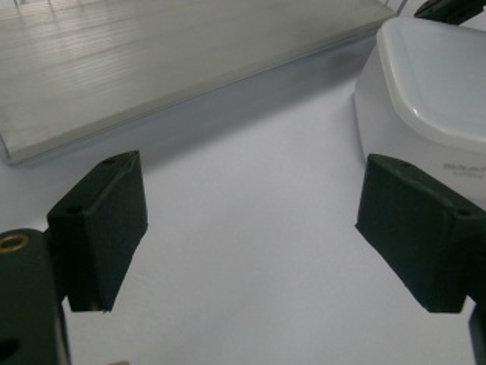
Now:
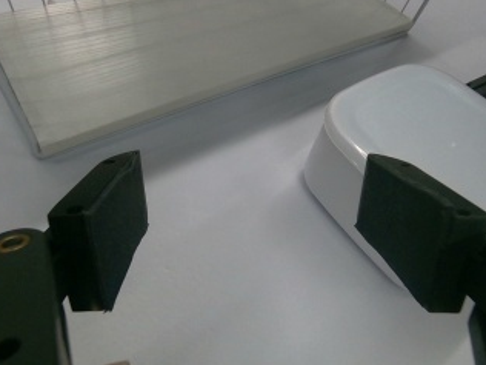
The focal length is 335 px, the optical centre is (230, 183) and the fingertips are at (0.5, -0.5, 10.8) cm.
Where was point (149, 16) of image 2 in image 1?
[128, 14]
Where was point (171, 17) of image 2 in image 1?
[149, 15]
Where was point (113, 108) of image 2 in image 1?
[87, 110]
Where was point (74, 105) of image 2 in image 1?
[46, 108]
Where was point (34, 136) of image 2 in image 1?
[2, 142]
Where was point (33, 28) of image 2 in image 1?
[4, 30]
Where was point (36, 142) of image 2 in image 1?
[4, 148]
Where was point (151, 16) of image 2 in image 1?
[129, 14]
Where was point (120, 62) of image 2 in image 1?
[96, 62]
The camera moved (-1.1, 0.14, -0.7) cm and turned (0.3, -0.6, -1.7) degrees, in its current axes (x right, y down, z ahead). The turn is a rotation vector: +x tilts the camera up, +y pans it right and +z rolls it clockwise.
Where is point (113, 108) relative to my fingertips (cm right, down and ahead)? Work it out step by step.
Match in image 1: (87, 110)
Lens distortion: small
Corrected for the turn = (87, 110) rotated by (-0.3, 0.6, 1.7) degrees = (93, 108)
Parallax in x = 93 − 113 = -20 px
Pixels from centre = 93 − 230 = -137 px
Depth = (focal length × move right − pixels from centre × move ahead) / parallax = (335 × (-1.1) − (-137) × (-0.7)) / (-20) = (-368.5 − 95.9) / (-20) = -464.4 / (-20) = 23.2 cm
Right of the camera = (x − centre x) × depth / focal length = (113 − 230) × 23.2 / 335 = -8.1 cm
Down from the camera = (y − centre y) × depth / focal length = (108 − 183) × 23.2 / 335 = -5.2 cm
From the fingertips = (right, down, depth) − fingertips = (-8.1, -5.2, 23.2) − (0.5, -0.5, 10.8) = (-8.6, -4.7, 12.4) cm
Between the fingers? no
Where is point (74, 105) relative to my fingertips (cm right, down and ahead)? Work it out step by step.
Match in image 1: (46, 108)
Lens distortion: small
Corrected for the turn = (46, 108) rotated by (-0.3, 0.6, 1.7) degrees = (53, 105)
Parallax in x = 53 − 74 = -21 px
Pixels from centre = 53 − 230 = -177 px
Depth = (focal length × move right − pixels from centre × move ahead) / parallax = (335 × (-1.1) − (-177) × (-0.7)) / (-21) = (-368.5 − 123.9) / (-21) = -492.4 / (-21) = 23.4 cm
Right of the camera = (x − centre x) × depth / focal length = (74 − 230) × 23.4 / 335 = -10.9 cm
Down from the camera = (y − centre y) × depth / focal length = (105 − 183) × 23.4 / 335 = -5.4 cm
From the fingertips = (right, down, depth) − fingertips = (-10.9, -5.4, 23.4) − (0.5, -0.5, 10.8) = (-11.4, -4.9, 12.6) cm
Between the fingers? no
